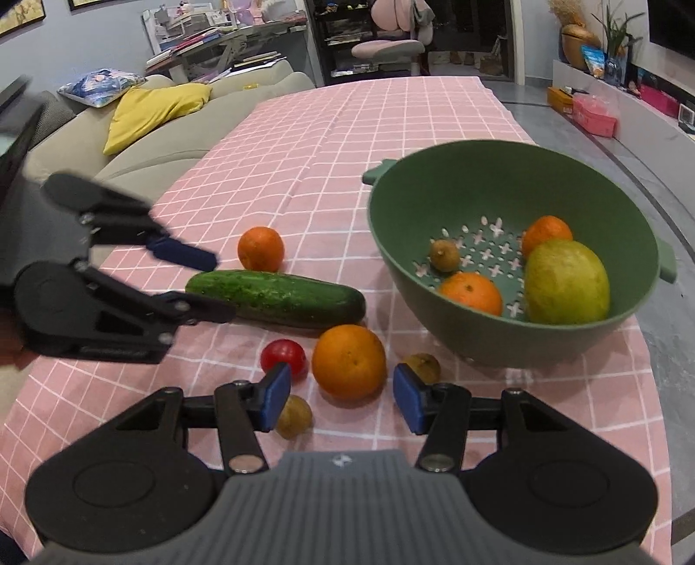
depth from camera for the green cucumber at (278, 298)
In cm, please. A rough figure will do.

~22 cm

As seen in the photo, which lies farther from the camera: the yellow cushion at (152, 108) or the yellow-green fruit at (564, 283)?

the yellow cushion

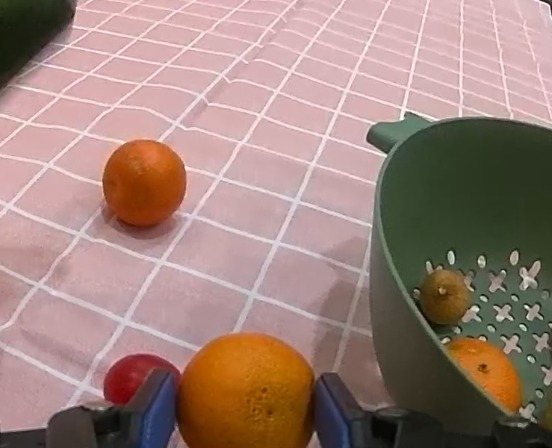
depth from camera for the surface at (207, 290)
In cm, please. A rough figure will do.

~26 cm

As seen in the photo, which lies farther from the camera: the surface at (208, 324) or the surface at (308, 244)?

the surface at (308, 244)

